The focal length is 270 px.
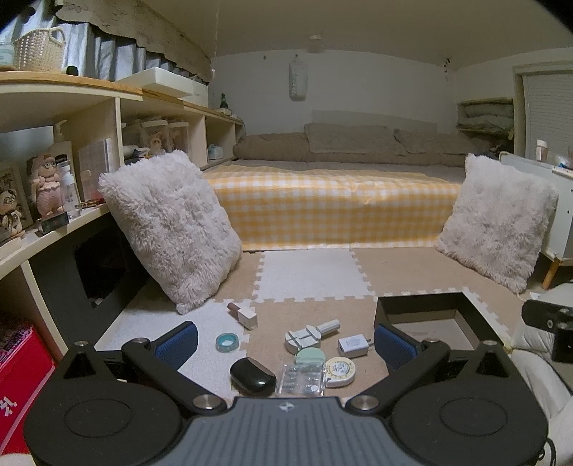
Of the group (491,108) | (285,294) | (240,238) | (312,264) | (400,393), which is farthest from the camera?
(491,108)

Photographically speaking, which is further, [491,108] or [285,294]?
[491,108]

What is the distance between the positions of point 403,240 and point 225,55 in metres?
2.09

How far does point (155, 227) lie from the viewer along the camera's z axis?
51.2 cm

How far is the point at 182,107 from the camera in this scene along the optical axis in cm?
82.7

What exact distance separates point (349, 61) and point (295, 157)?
1.05 metres

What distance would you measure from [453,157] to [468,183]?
1.36 m

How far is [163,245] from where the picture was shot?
0.52m

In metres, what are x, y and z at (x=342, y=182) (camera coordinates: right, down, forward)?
(0.175, -0.239, 0.781)

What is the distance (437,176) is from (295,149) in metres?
1.00

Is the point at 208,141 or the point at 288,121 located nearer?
the point at 208,141

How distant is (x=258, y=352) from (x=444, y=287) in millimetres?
506

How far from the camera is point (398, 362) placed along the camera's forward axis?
107 millimetres

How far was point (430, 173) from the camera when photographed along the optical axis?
158.4cm

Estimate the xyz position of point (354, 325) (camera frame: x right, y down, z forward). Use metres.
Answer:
(0.139, 0.130, 0.516)

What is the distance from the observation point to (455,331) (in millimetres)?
456

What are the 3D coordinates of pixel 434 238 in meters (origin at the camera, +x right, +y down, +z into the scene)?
(0.533, -0.079, 0.850)

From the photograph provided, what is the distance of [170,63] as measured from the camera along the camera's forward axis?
115.7 cm

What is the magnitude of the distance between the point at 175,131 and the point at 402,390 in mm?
1244

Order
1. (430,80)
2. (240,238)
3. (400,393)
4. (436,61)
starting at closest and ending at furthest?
(400,393)
(240,238)
(436,61)
(430,80)

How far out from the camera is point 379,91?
6.012 feet

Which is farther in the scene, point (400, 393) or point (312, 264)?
point (312, 264)

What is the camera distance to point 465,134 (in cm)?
186.0
